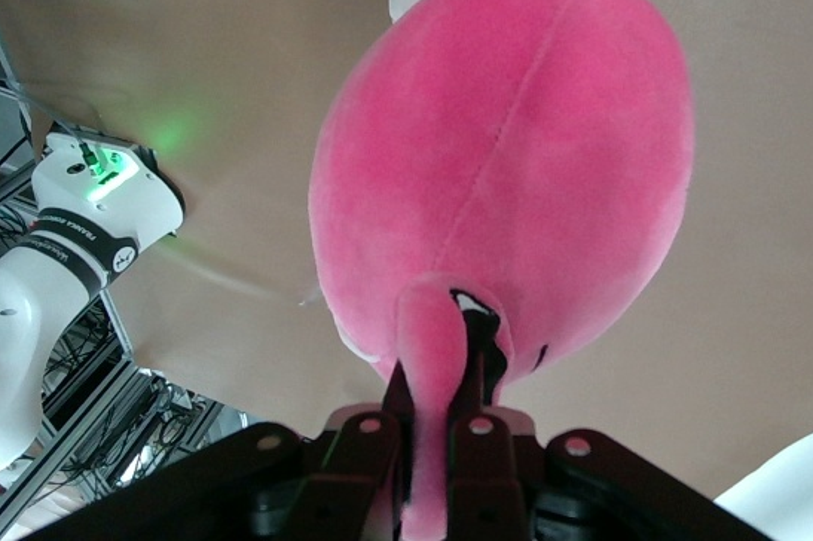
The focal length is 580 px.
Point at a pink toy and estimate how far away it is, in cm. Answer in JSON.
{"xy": [503, 168], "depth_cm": 16.7}
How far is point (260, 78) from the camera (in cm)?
66.3
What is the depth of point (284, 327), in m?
1.03
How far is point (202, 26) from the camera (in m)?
0.64
